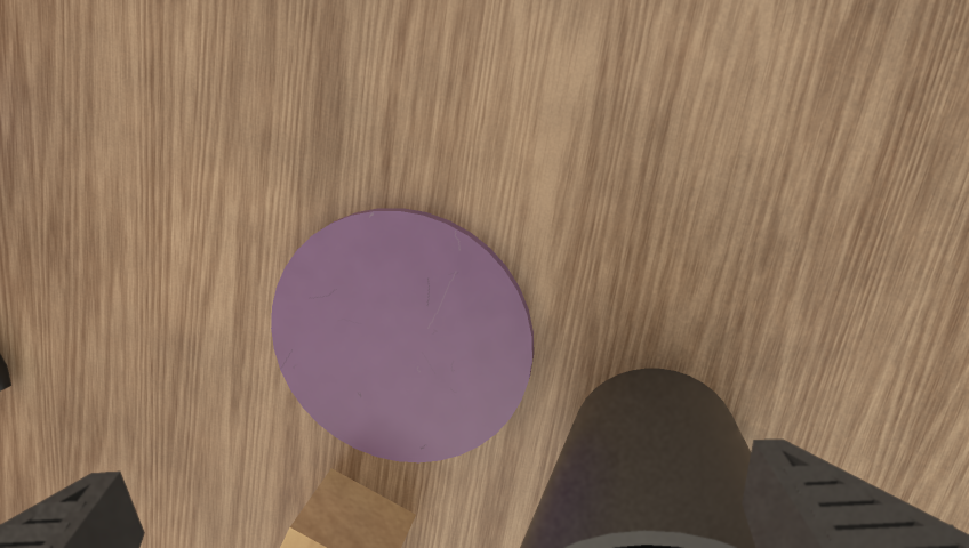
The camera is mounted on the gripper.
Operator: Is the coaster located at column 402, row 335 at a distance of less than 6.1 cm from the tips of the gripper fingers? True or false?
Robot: false
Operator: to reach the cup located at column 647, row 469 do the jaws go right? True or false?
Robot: true
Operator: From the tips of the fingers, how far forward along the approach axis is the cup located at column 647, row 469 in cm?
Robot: roughly 2.4 cm
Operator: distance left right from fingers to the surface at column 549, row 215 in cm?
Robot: right by 2.9 cm
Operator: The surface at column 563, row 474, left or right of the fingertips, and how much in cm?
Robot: right by 2.8 cm
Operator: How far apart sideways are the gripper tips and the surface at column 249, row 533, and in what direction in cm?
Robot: left by 7.6 cm
